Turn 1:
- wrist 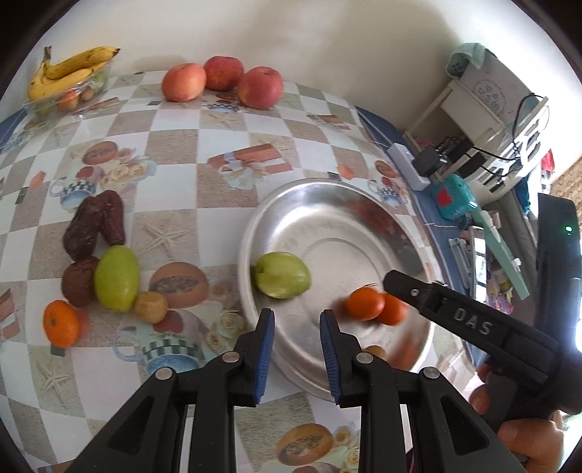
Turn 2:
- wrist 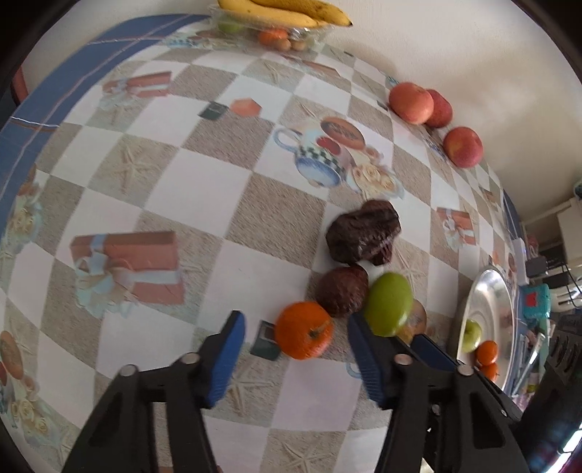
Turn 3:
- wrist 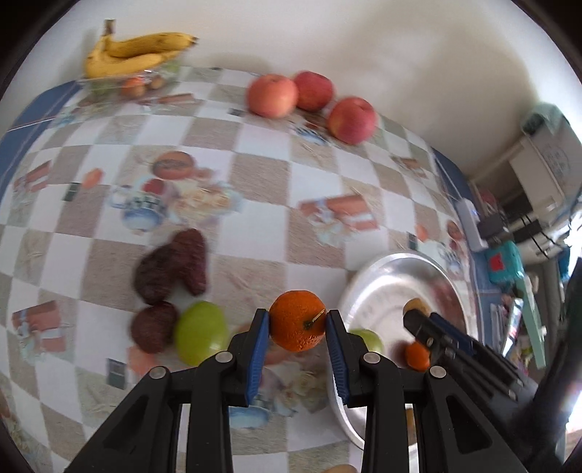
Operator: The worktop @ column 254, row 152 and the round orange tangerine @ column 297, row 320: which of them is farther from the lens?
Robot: Farther: the worktop
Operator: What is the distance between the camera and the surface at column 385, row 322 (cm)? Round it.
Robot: I'd estimate 22 centimetres.
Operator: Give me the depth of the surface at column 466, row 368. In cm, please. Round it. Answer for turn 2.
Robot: 6 centimetres or so.
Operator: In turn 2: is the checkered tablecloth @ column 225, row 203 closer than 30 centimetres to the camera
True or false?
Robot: true
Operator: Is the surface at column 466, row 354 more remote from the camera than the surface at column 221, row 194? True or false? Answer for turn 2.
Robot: true
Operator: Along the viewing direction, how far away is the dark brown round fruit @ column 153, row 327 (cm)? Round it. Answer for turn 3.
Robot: Somewhere near 13 centimetres.
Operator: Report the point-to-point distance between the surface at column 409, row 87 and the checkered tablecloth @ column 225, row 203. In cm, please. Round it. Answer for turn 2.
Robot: I'd say 30 centimetres.
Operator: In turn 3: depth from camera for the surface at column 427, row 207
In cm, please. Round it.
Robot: About 31 centimetres.
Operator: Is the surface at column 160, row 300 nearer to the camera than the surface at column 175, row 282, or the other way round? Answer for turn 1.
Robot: The surface at column 160, row 300 is nearer.
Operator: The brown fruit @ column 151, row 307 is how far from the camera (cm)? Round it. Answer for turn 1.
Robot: It's about 13 centimetres away.
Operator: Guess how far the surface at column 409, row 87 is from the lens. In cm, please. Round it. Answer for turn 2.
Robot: Looks like 22 centimetres.
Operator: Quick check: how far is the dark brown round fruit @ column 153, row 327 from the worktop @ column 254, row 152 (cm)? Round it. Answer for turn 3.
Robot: About 20 centimetres apart.
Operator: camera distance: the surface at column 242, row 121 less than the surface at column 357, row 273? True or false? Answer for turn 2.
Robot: false
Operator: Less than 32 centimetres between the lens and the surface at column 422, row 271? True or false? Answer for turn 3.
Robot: true
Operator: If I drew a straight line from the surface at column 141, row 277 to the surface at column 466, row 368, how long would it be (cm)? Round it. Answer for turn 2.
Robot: 18 centimetres
